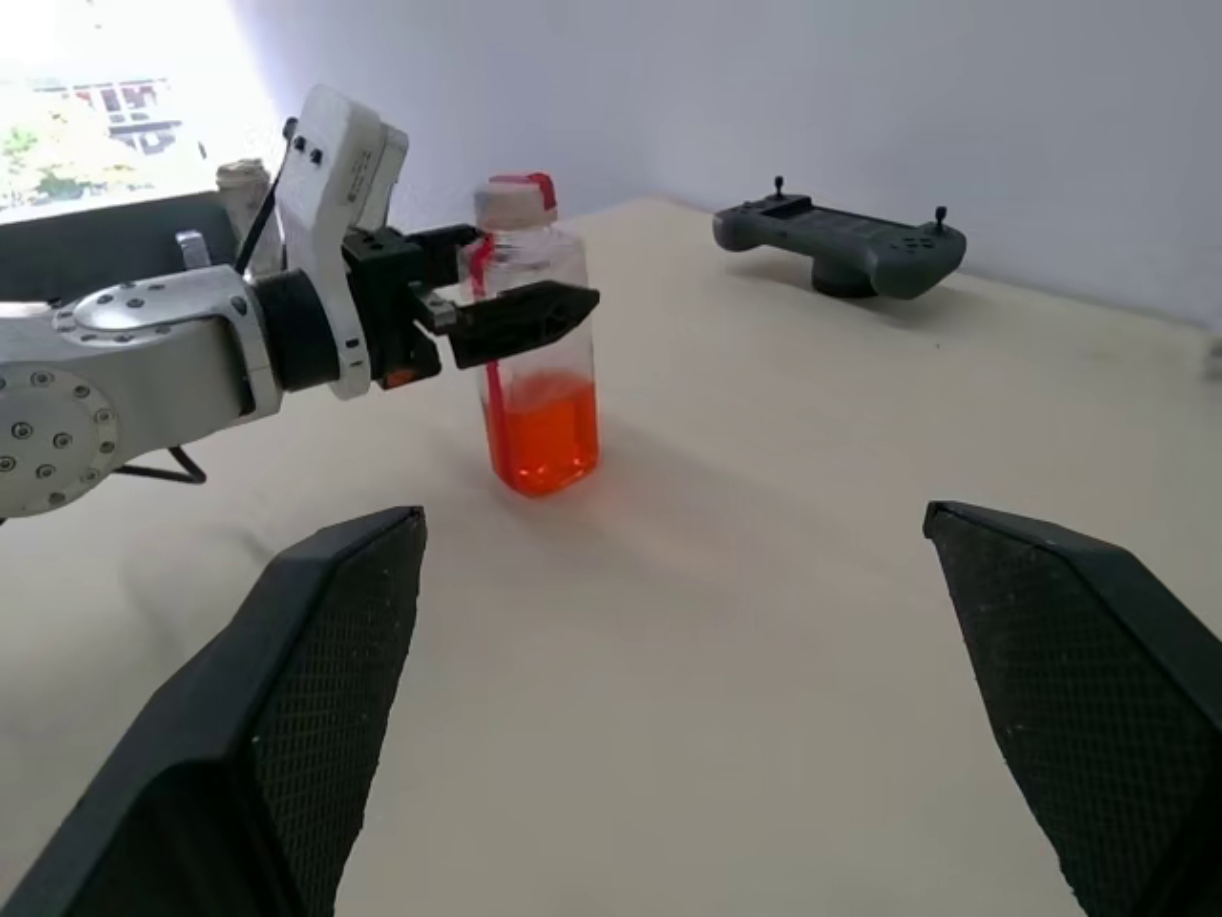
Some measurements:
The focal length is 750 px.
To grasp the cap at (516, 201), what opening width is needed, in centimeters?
3.3 cm
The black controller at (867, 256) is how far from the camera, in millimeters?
527 mm
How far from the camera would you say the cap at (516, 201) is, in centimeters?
30.6 cm
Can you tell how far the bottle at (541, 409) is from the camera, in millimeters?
364 mm
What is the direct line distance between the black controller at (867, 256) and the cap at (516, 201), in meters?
0.316 m
